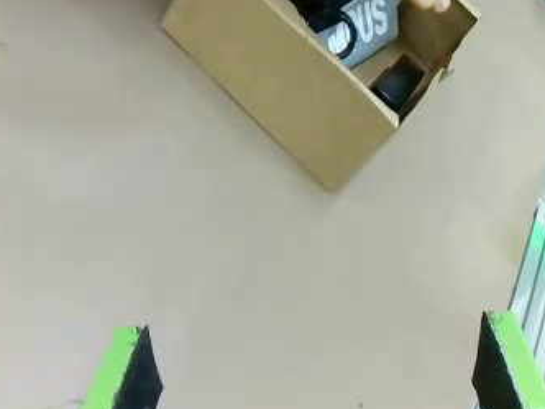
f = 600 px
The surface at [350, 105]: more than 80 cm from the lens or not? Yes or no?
no

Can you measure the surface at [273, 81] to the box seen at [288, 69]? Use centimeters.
1.7 cm

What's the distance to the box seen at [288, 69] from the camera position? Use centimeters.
39.7 cm

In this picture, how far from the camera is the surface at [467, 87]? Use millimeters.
613 mm

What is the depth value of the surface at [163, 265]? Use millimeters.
347 mm

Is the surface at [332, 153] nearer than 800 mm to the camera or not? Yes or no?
yes

